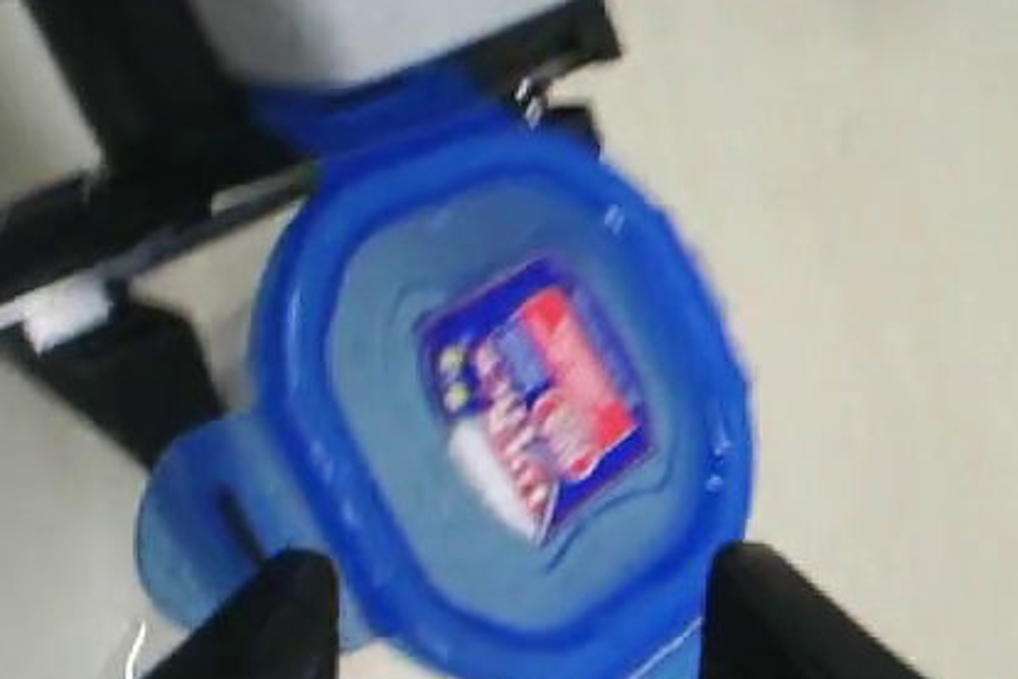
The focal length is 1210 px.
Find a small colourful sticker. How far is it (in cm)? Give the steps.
Position in the image: (527, 370)
Opposite edges: (476, 293), (591, 497)
Apparent size = sqrt((591 - 476)^2 + (497 - 293)^2) = 234 px
Actual size ≈ 3.5 cm
Depth = focal length * actual size / apparent size = 1210 * 3.5 / 234 = 18.1 cm
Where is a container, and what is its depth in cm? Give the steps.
Position in the image: (495, 419)
Opposite edges: (419, 660), (578, 142)
Apparent size = sqrt((578 - 419)^2 + (660 - 142)^2) = 542 px
Actual size ≈ 8.2 cm
Depth = focal length * actual size / apparent size = 1210 * 8.2 / 542 = 18.3 cm
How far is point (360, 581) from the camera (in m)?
0.160
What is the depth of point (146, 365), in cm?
23.6
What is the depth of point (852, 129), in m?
0.500
